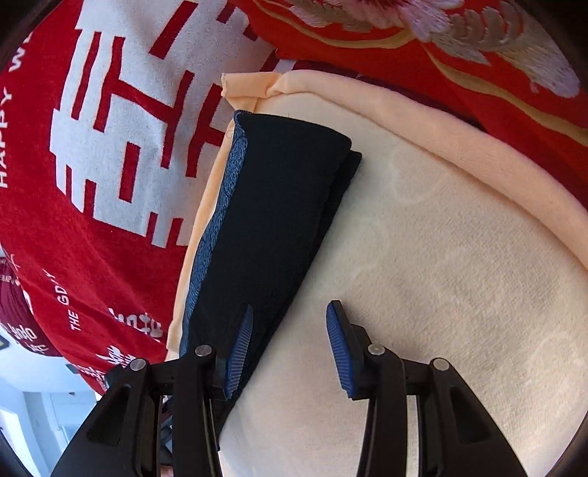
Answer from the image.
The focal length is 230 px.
please estimate depth for the point at [393, 327]
In cm, please. Round it. Number only.
Answer: 10
Estimate depth: the cream cloth near [459, 257]. In cm, please. Round it. Number only.
Answer: 8
What's the depth to the point at [337, 177] (cm)? Round it. Number only.
Answer: 13
Need the camera-distance difference: the point at [237, 342] minus the point at [357, 388]. In cm, please. Round it. Number only.
Answer: 2
Checking: how far is the cream cloth near [459, 257] from the point at [319, 67] (cm)? Round it. Number only.
Answer: 19
distance camera the point at [319, 67]
In cm, please. Round it. Number only.
Answer: 16
